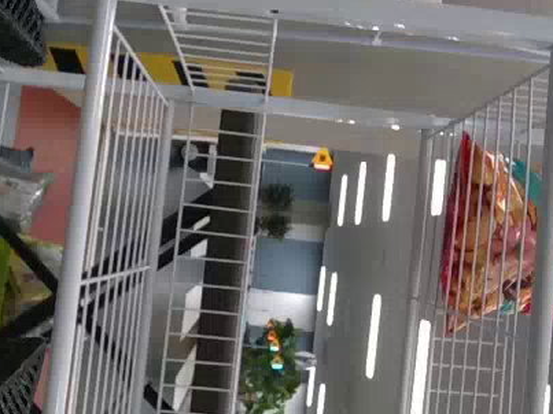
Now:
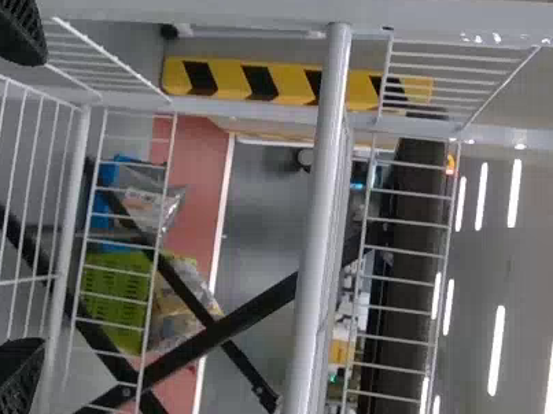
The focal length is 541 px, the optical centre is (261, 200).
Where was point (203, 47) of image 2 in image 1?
[71, 33]
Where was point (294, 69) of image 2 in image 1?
[162, 58]
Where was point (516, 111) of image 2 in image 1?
[366, 104]
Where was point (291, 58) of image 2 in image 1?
[160, 48]
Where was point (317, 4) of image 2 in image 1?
out of view
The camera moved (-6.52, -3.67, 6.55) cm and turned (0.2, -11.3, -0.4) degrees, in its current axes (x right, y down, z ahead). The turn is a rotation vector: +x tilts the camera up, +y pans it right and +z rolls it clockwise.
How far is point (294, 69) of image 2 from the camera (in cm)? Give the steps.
Same point in image 1: (162, 58)
Lens distortion: small
Corrected for the turn = (162, 58) rotated by (-0.2, 11.3, 0.4) degrees = (271, 62)
Shift in x = 271 - 294 = -23 px
Pixels from centre = 271 - 261 = 10 px
Depth = (focal length × move right - pixels from centre × move ahead) / shift = (541 × (-6.52) - 10 × 6.55) / (-23) = (-3527.32 - 65.5) / (-23) = -3592.82 / (-23) = 156.2 cm
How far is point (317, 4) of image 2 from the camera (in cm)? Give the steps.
Same point in image 1: out of view, so can't triangulate
Depth ≈ 26.1 cm
